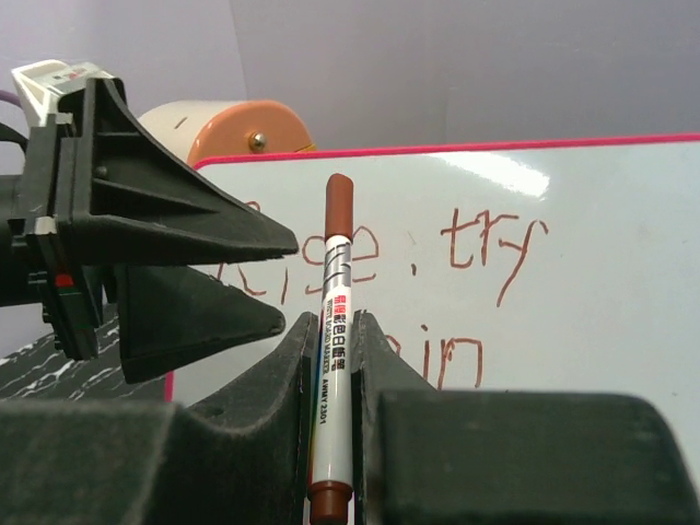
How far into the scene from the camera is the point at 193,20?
77.3cm

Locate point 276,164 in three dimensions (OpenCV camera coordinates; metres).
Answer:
(-0.057, -0.076, 0.369)

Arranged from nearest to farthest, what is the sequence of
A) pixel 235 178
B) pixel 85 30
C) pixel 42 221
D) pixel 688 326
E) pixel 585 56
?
pixel 42 221
pixel 688 326
pixel 235 178
pixel 585 56
pixel 85 30

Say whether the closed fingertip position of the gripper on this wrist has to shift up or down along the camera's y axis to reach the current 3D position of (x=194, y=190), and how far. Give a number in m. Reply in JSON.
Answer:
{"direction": "up", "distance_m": 0.049}

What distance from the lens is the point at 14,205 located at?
188mm

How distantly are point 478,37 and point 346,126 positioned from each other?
0.261 metres

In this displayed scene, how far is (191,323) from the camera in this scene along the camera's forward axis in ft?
0.755

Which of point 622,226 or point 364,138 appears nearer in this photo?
point 622,226

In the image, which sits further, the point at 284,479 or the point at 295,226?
the point at 295,226

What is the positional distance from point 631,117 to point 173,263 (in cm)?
57.0

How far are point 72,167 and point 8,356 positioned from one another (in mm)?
574

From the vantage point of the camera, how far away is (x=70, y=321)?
0.185 metres

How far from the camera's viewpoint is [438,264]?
334 millimetres

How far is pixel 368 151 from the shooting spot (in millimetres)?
358

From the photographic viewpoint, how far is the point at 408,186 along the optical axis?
1.142ft

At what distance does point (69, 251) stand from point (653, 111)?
60.3 centimetres

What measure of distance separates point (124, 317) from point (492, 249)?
0.234 m

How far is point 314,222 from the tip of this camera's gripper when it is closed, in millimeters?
213

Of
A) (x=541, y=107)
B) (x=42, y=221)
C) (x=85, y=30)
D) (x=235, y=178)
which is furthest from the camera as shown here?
(x=85, y=30)

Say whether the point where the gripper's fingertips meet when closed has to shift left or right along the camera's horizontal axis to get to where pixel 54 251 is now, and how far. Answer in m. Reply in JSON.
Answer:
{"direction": "left", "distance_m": 0.098}

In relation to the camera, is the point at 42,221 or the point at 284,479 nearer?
the point at 284,479

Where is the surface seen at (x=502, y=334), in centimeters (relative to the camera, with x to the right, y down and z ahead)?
(10.3, 4.9, 31.8)

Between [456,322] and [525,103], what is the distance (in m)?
0.413

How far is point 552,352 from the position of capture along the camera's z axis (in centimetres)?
31.0

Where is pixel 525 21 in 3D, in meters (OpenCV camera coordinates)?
(0.214, -0.294, 0.573)

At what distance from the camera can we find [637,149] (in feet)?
1.060

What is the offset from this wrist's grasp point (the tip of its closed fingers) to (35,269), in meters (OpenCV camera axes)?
(-0.108, -0.017, 0.021)
